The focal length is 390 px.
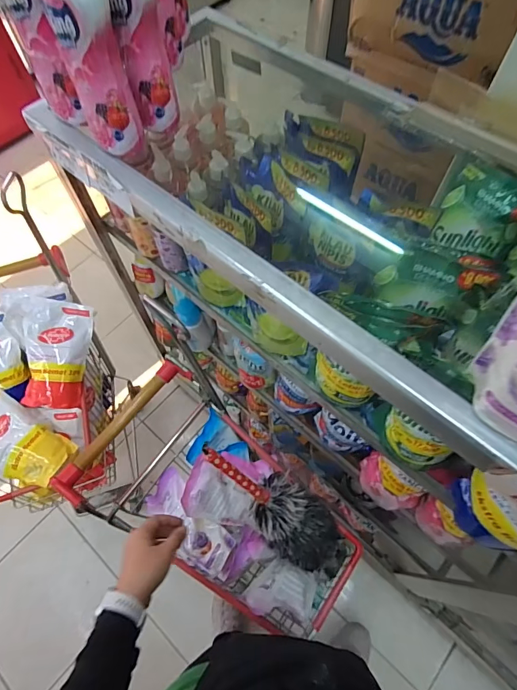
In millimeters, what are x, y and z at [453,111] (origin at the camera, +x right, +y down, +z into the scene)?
(272, -326, 568)

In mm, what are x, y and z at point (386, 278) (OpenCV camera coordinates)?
(165, -86, 518)

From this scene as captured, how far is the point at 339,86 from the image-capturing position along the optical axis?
0.641m

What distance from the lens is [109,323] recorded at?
1.914 meters

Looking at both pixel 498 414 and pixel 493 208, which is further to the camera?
pixel 493 208

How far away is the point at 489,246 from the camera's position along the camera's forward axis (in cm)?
56.9

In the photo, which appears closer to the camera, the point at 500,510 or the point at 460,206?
the point at 500,510

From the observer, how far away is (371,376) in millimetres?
405

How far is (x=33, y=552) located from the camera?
131.8cm

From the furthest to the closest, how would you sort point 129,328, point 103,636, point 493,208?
point 129,328 > point 493,208 > point 103,636

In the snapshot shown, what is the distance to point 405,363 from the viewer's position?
1.270ft

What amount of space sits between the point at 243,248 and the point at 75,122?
0.343m

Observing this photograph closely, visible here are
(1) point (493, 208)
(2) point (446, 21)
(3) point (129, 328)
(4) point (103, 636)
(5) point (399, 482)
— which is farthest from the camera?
(3) point (129, 328)

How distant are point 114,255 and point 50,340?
24.1 cm

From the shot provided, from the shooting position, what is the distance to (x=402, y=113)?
1.900ft

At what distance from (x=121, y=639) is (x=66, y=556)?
3.798ft

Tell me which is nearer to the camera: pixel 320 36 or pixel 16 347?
pixel 16 347

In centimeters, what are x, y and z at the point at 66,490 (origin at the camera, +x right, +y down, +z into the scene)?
(-36.1, 27.4, 70.3)

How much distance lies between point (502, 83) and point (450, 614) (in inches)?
47.94

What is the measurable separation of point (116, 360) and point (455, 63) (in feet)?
5.797

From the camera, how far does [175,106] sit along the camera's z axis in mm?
536

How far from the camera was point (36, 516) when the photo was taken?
1336mm

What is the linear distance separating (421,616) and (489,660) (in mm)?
194
